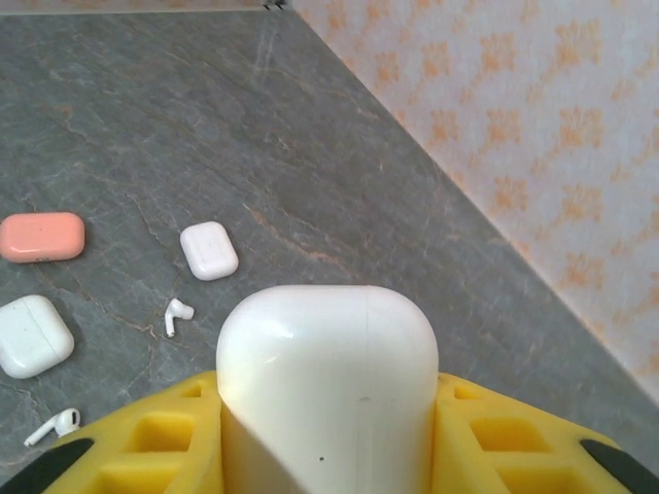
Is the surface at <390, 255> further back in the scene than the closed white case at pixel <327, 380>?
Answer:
yes
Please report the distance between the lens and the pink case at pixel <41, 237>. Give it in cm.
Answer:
I'd estimate 33.4 cm.
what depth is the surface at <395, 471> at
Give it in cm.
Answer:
7.4 cm from the camera.
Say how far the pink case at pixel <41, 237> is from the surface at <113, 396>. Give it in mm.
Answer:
They're about 147 mm apart.
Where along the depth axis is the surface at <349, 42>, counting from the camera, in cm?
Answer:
It's roughly 69.6 cm from the lens.
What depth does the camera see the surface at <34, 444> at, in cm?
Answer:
Somewhere near 27.3 cm.
